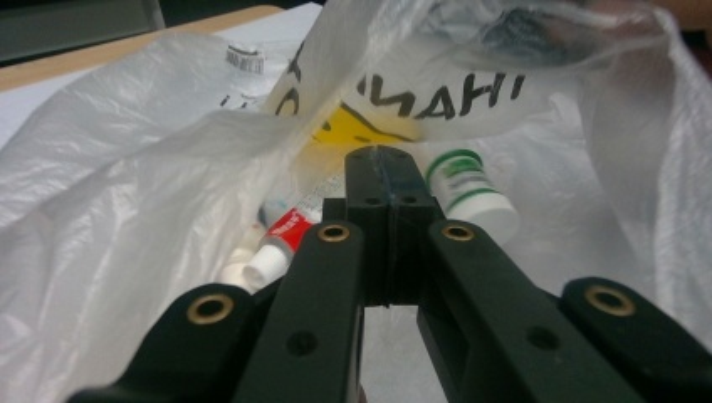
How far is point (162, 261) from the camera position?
7.40 inches

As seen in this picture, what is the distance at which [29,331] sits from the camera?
0.16 m

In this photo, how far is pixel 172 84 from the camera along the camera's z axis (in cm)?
31.7

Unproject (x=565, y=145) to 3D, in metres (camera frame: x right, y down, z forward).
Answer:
(0.182, -0.049, 0.316)

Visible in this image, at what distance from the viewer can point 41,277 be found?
0.569 ft

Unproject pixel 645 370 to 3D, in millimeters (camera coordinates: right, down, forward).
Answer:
(39, 23, 49)

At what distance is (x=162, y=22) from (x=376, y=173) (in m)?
1.82

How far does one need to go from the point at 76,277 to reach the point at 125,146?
0.12 metres

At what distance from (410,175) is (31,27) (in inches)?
66.31

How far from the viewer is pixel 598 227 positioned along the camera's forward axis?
245mm

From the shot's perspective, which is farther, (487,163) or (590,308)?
(487,163)

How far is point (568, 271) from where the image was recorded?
0.22 metres

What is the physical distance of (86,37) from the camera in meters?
1.36

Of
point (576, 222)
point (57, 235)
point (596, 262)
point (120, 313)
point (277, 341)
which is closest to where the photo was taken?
point (277, 341)

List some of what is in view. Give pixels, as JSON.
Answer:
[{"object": "red-and-white tube", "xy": [281, 234]}, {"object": "film", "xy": [126, 168]}]

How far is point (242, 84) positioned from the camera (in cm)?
33.6

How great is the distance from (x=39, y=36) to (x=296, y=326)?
1.72m

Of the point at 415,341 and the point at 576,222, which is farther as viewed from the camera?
the point at 576,222
